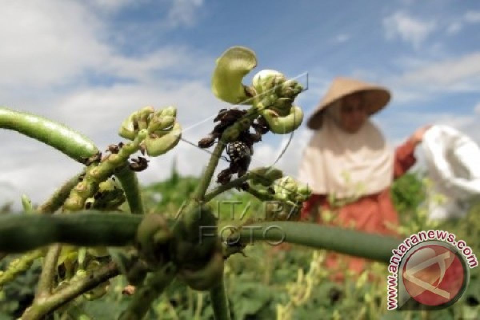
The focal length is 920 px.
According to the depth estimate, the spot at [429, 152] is 4.59 metres from the camera.
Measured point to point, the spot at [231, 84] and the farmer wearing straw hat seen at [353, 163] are 3.47 metres apart.
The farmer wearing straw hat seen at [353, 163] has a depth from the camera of 4.89 metres.
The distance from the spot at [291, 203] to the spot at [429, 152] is 3.21 metres.
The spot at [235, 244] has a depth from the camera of 1.44 metres.
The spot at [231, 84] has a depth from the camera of 1.48 metres.
